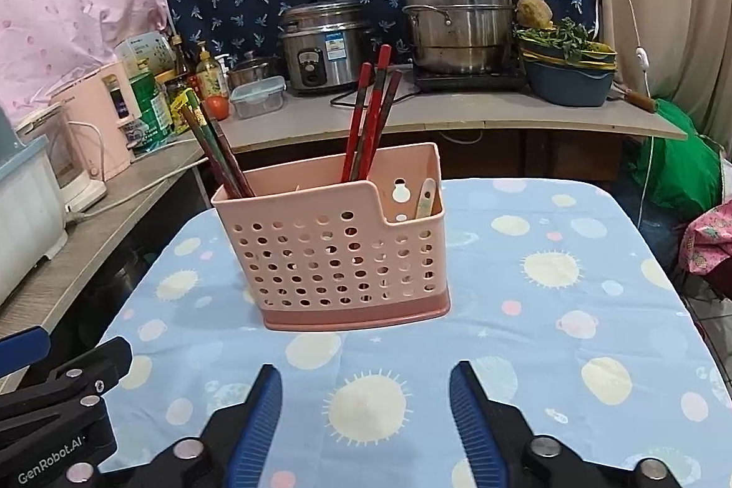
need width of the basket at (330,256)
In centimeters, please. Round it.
18 centimeters.

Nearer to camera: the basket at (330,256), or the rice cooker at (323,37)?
The basket.

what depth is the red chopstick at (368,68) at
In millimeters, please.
281 millimeters.

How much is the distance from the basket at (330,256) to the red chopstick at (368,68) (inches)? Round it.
6 inches.

